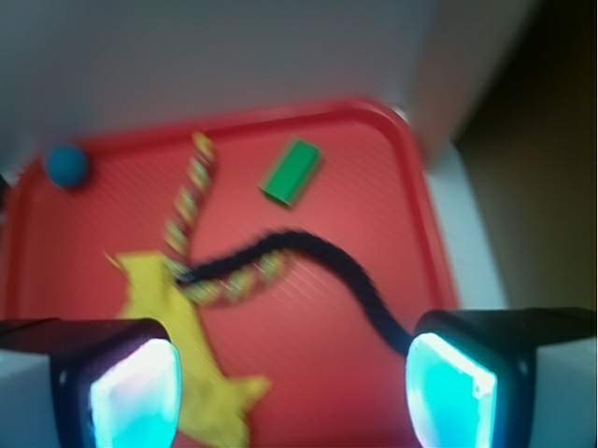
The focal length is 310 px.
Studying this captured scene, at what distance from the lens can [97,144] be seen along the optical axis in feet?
1.08

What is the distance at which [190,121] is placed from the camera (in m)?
0.32

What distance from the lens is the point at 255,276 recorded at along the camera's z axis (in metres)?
0.28
